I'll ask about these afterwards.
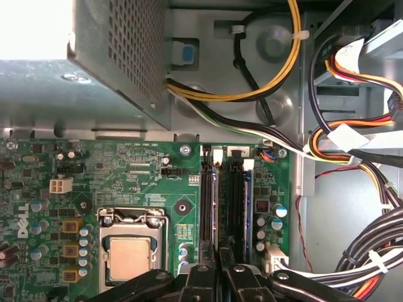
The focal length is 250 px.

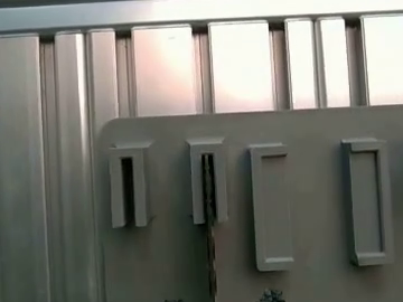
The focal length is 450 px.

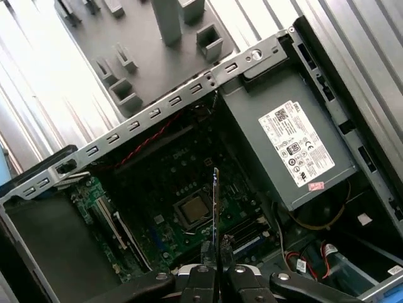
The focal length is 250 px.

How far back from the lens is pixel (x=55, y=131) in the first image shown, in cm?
19.7
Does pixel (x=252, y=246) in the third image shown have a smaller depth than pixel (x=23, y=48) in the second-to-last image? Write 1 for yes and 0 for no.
0
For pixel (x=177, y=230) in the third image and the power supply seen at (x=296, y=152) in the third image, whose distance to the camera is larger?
pixel (x=177, y=230) in the third image
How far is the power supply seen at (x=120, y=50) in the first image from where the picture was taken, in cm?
7.5
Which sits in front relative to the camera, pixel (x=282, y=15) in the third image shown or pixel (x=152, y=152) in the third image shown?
pixel (x=152, y=152) in the third image shown
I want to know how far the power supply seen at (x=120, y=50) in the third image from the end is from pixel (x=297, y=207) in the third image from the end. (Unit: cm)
17.2
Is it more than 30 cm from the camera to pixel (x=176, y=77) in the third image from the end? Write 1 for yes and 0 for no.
0
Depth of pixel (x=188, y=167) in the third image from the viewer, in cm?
38.2
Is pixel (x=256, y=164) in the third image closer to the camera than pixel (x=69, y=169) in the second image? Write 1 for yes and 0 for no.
0
